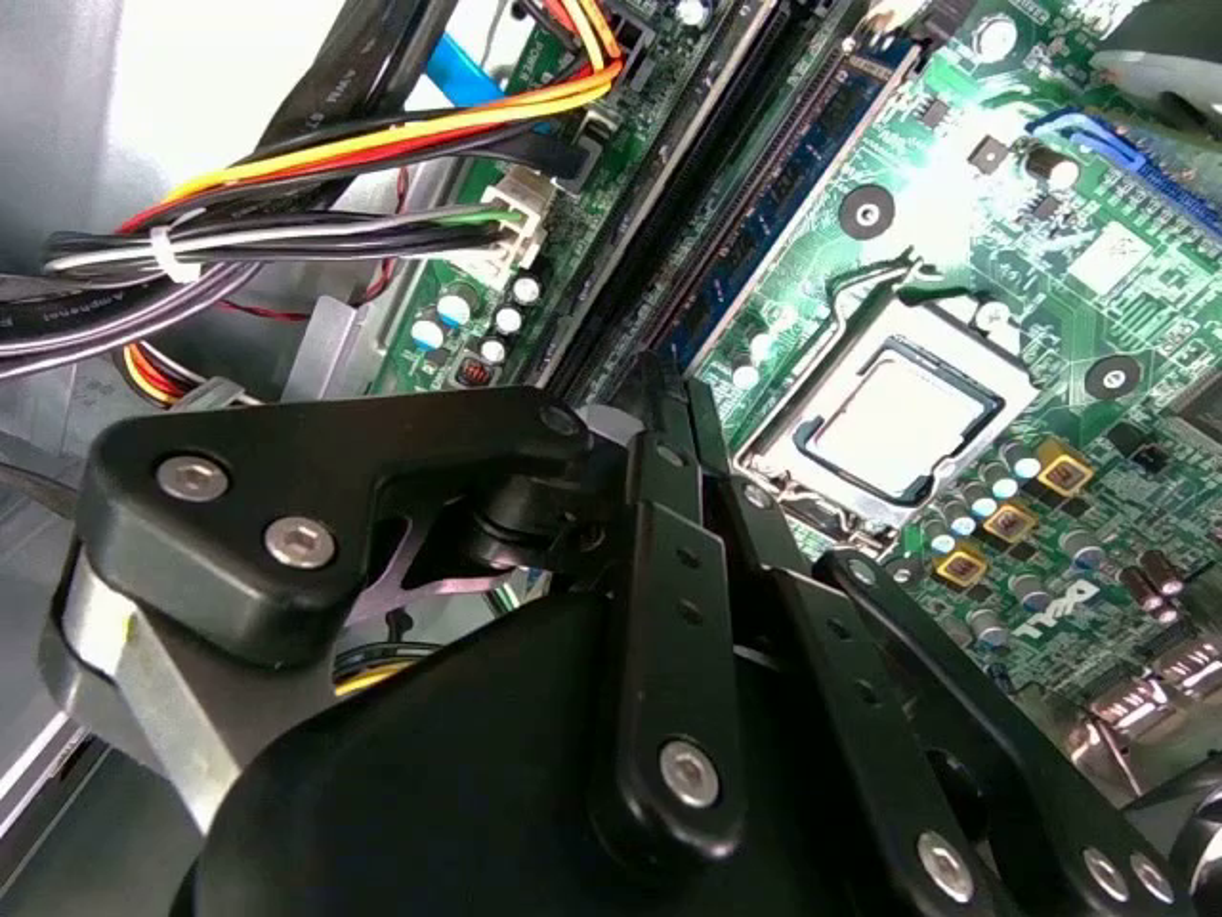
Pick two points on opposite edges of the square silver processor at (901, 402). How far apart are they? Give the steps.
Actual size: about 6.0 cm
Opposite edges: (838, 503), (968, 296)
Size in pixels = sqrt((968 - 838)^2 + (503 - 296)^2) = 244 px
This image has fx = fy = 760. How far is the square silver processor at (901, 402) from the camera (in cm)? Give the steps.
Distance = focal length * actual size / size in pixels = 760 * 6.0 / 244 = 18.7 cm
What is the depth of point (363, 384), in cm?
20.7
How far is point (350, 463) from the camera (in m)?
0.088
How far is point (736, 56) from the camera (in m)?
0.138
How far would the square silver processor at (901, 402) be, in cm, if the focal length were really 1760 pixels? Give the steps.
Distance = focal length * actual size / size in pixels = 1760 * 6.0 / 244 = 43.3 cm
